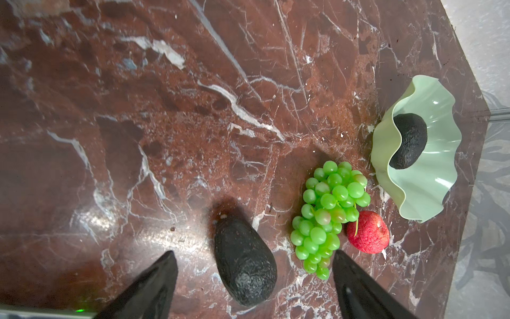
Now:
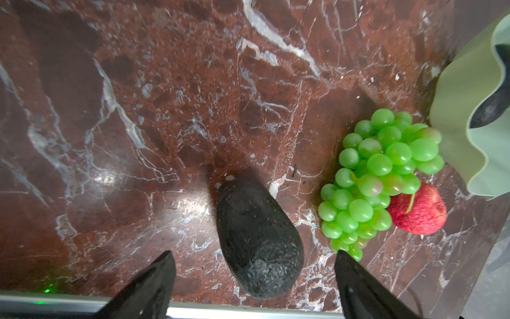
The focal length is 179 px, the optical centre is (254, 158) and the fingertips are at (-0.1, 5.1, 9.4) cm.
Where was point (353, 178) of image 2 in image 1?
[312, 212]
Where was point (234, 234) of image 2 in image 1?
[227, 256]
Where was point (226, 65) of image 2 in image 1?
[220, 140]
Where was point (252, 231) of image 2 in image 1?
[239, 253]
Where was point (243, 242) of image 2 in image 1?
[233, 262]
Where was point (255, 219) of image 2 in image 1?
[241, 245]
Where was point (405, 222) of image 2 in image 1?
[359, 244]
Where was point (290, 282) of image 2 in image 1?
[267, 291]
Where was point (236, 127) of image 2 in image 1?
[227, 180]
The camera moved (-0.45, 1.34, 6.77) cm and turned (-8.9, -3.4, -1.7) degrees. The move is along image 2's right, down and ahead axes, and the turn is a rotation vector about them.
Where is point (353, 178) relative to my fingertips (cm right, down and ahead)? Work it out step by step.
Match in image 1: (312, 212)
Lens distortion: small
Corrected for the turn = (312, 212) rotated by (8.9, 3.4, 1.7) degrees = (321, 185)
Disparity in x = 321 − 353 = -32 px
Pixels from centre = 321 − 254 = 67 px
Depth = (focal length × move right − pixels from centre × move ahead) / disparity = (179 × (-0.45) − 67 × 6.77) / (-32) = (-80.55 − 453.59) / (-32) = -534.14 / (-32) = 16.7 cm
Right of the camera ≈ 9.3 cm
Down from the camera ≈ 1.7 cm
From the fingertips = (right, down, depth) − fingertips = (9.3, 1.7, 16.7) − (-0.1, 5.1, 9.4) = (9.4, -3.4, 7.3) cm
Would the fingertips close on that exact spot? no
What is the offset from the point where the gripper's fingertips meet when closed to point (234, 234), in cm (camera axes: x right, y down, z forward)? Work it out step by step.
Match in image 1: (227, 256)
Lens distortion: small, but non-square pixels can throw off triangulation
Depth by eye ≈ 11.7 cm
Right of the camera ≈ -1.3 cm
Down from the camera ≈ 4.6 cm
From the fingertips = (right, down, depth) − fingertips = (-1.3, 4.6, 11.7) − (-0.1, 5.1, 9.4) = (-1.2, -0.5, 2.3) cm
Would the fingertips close on that exact spot? no
